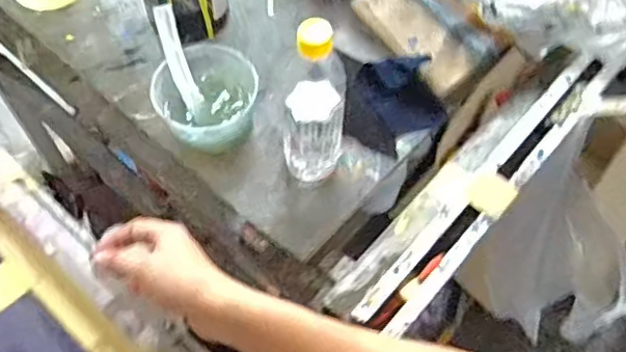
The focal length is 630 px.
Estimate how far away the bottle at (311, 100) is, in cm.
63.9
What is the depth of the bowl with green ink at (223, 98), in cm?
73.6
